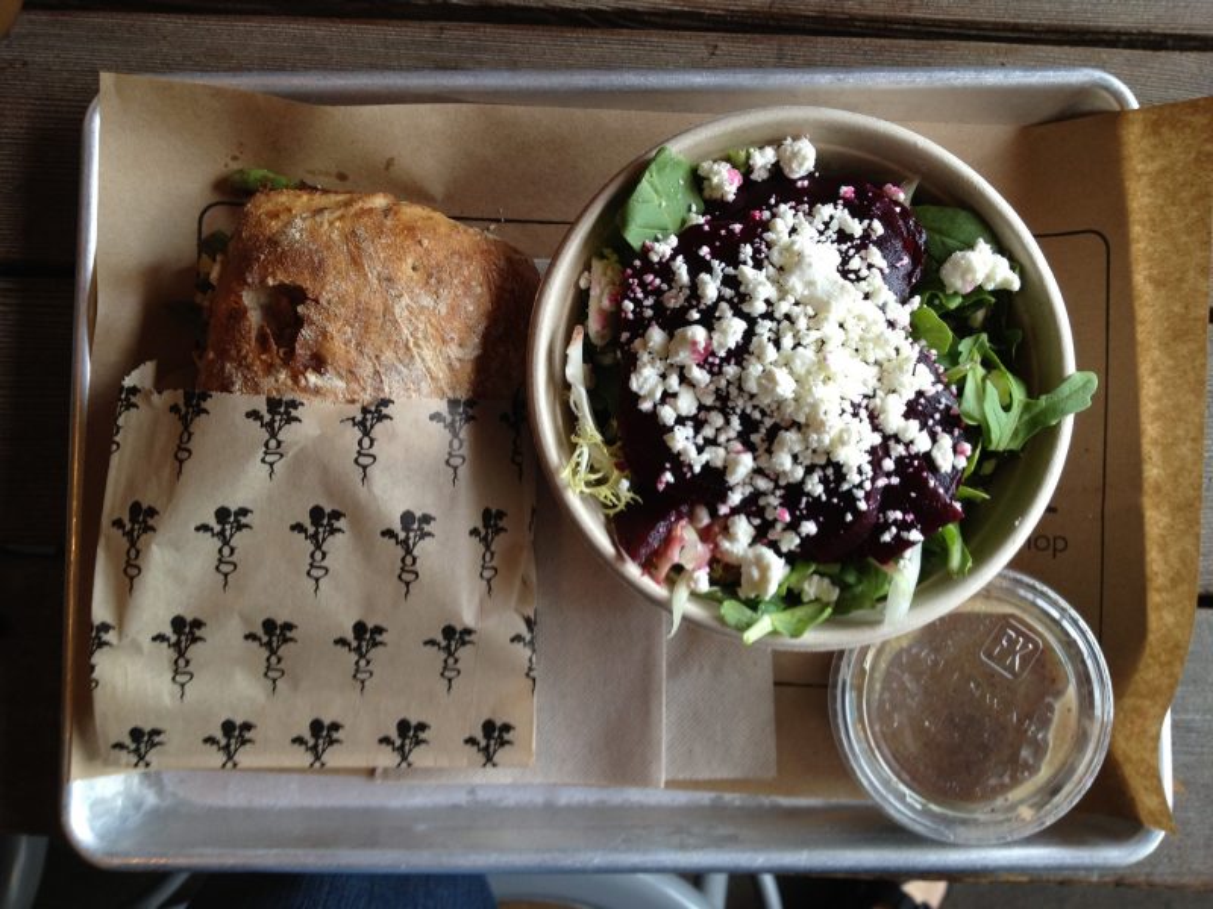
* **the white paper bowl at [878, 167] distance from the metal lunch tray at [555, 812]:** 21.6 centimetres
* **camera-to-crusty bread roll at [366, 302] distance:** 39.1 centimetres
* **pixel [555, 106] observed depth:** 43.7 centimetres
* **lens-to-printed paper wrapper at [316, 584] distance:** 39.3 centimetres
* **distance camera to the white paper bowl at [878, 167]:** 39.3 centimetres
